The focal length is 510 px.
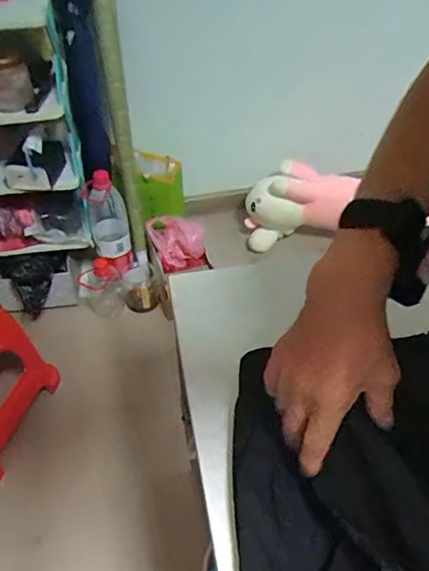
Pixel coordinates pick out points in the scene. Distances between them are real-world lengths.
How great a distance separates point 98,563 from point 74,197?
75.7 centimetres

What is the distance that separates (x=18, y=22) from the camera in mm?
1022

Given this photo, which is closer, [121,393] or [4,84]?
[4,84]

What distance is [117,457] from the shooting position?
1.05 metres

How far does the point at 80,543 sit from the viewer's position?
984 mm

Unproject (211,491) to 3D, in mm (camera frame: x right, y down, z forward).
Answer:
(-3, 192, 468)

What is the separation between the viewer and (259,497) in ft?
1.45

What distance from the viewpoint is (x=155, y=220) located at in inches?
49.88

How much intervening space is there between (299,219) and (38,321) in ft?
2.45

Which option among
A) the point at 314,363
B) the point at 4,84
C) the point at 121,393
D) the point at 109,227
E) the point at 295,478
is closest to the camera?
the point at 314,363

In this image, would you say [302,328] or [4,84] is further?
[4,84]

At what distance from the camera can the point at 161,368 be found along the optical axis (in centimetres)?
113.8

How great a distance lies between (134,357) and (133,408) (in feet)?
0.40

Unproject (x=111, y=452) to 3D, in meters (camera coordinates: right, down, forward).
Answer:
(-0.215, 0.349, 1.048)

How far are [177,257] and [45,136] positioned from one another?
405 millimetres

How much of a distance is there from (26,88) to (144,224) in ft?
1.37

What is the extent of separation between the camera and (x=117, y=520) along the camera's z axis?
1016 millimetres

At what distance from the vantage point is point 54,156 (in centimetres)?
113.0

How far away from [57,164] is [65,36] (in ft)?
0.89

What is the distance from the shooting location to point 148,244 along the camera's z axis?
1253 mm

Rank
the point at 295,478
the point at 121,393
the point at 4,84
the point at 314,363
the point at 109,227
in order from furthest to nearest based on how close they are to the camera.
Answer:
the point at 109,227 → the point at 121,393 → the point at 4,84 → the point at 295,478 → the point at 314,363

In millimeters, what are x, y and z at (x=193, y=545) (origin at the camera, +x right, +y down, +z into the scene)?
(-41, 507, 972)

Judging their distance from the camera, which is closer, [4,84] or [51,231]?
[4,84]
